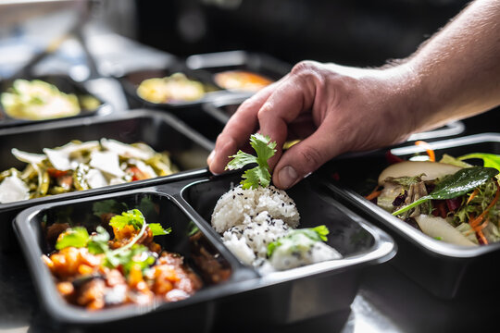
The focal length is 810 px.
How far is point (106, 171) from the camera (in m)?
0.612
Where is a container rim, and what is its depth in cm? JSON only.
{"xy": [202, 295], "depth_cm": 40.9}
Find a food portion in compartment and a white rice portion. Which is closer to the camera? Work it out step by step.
Food portion in compartment: pixel (118, 265), depth ≈ 43.7 cm
White rice portion: pixel (252, 206), depth ≈ 50.7 cm
Depths: 43.7 < 50.7
Answer: food portion in compartment
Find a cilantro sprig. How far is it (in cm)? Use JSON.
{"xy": [103, 240], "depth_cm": 45.2}
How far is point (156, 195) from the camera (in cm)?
51.3
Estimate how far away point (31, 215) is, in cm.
47.0
